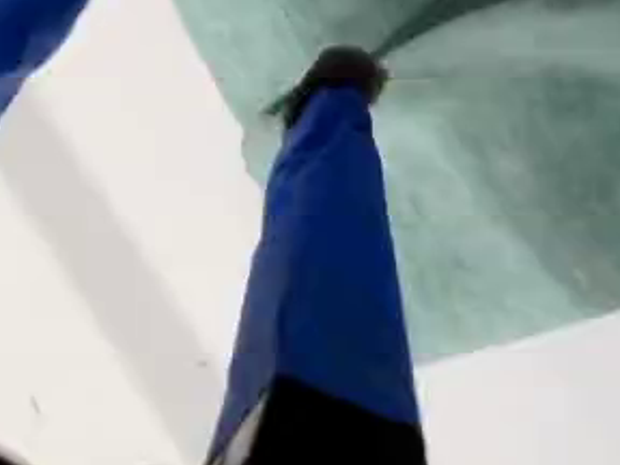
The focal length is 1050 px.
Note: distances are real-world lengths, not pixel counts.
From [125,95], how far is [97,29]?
0.02 meters

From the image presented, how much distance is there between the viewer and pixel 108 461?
1.046 feet

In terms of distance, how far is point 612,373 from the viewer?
0.20 meters

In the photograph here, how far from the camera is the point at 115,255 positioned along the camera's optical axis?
0.27m

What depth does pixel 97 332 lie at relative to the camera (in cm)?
29.0

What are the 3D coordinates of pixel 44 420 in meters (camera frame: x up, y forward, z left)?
(-0.057, 0.328, 0.082)

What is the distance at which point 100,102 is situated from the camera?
241 millimetres

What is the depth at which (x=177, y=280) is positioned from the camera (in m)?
0.26

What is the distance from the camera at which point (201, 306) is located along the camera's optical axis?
0.855ft

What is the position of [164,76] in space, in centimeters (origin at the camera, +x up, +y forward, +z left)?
(3.4, 22.5, 3.1)

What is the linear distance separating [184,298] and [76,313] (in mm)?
44

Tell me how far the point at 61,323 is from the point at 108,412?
30 millimetres

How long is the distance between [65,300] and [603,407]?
149 mm

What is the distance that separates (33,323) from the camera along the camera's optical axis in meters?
0.30

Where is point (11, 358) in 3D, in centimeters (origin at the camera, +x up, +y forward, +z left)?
(-3.8, 32.1, 9.0)

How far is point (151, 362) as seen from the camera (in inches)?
11.16

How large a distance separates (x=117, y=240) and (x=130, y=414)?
61 millimetres
